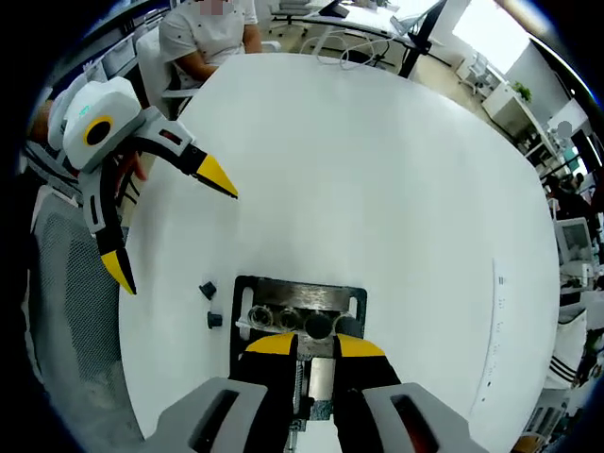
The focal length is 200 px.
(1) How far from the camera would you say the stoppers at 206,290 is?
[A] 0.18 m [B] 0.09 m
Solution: [A]
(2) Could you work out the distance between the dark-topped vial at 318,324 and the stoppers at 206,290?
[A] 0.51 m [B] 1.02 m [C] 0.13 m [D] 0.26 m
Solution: [C]
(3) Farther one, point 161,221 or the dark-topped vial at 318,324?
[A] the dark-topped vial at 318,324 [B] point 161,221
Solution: [B]
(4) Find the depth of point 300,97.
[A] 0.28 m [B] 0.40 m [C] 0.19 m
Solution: [A]
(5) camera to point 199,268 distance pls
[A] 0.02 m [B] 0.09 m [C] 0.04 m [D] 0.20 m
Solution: [D]
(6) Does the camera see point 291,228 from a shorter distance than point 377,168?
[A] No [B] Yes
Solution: [B]
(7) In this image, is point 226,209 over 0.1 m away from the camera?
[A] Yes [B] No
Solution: [A]
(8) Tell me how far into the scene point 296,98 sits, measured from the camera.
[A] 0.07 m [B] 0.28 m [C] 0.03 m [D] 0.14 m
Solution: [B]
